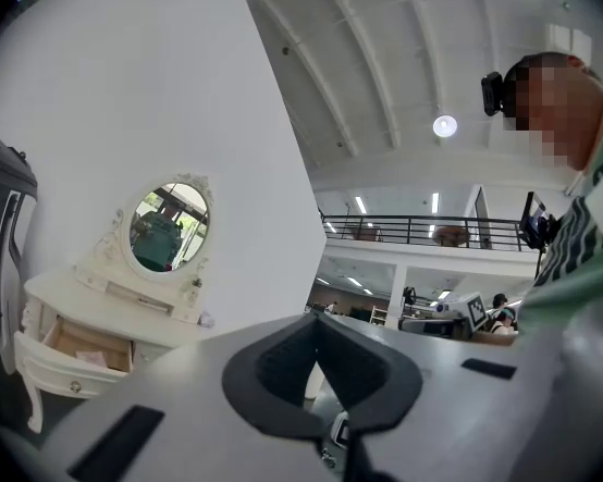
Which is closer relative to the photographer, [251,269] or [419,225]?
[251,269]

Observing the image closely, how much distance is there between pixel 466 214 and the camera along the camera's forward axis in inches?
158.13

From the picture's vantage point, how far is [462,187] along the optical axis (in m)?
3.511

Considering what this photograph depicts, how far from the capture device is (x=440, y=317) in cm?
25.5

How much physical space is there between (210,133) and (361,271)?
4.865 metres

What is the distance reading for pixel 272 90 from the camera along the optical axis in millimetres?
1295

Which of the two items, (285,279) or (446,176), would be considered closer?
(285,279)

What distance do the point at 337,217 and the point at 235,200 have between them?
3.893 meters

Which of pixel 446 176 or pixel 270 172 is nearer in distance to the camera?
pixel 270 172

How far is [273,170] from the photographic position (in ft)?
4.726

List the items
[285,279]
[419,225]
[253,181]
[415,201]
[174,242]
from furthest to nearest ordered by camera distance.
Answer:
1. [415,201]
2. [419,225]
3. [285,279]
4. [253,181]
5. [174,242]

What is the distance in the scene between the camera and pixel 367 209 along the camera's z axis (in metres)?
5.996

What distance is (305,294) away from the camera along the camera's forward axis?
1.986 metres

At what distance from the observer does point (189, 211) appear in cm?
96.1

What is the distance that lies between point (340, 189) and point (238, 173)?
4.798 metres

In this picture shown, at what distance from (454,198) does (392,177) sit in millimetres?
2236

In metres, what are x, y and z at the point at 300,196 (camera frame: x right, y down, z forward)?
(-0.009, -0.500, 1.793)

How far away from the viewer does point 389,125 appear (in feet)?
12.212

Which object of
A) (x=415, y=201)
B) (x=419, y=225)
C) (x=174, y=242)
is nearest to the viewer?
(x=174, y=242)

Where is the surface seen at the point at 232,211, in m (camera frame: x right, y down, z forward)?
(-0.512, -0.214, 1.161)

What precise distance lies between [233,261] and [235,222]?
0.294 metres

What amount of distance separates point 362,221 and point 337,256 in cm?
116.5

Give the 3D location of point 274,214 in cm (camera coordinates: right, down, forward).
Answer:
(-24.8, -24.1, 149.8)
